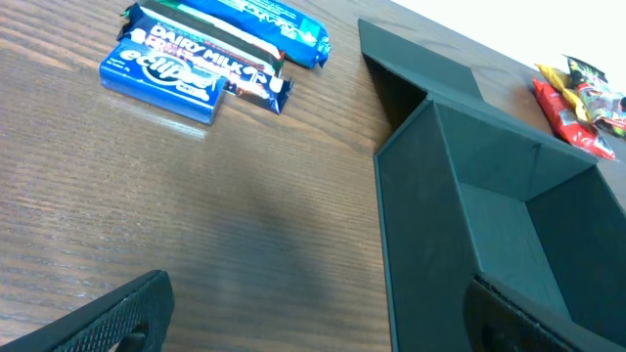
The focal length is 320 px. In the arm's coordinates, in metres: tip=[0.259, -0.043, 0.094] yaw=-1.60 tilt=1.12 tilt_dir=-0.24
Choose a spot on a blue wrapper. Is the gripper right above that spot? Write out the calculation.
Blue wrapper: at (144, 73)
Where the gripper would land: (235, 339)
Gap right in the picture ~ -0.094 m
Gap up in the picture ~ 0.156 m
Picture right, in the arm's axes = (cos(yaw), sin(yaw)) = (cos(-1.60), sin(-1.60)) = (-0.029, -1.000)
Picture up, in the arm's axes = (-sin(yaw), cos(yaw)) = (1.000, -0.029)
Move = gap right * picture right + gap up * picture up = -0.094 * (-0.029, -1.000) + 0.156 * (1.000, -0.029) = (0.159, 0.089) m
New position = tip + move = (0.259, -0.043) + (0.159, 0.089) = (0.418, 0.046) m
Distance to move = sqrt(0.159**2 + 0.089**2) = 0.182 m
Lined up (within 0.02 m)? 0.182 >= 0.02, so no
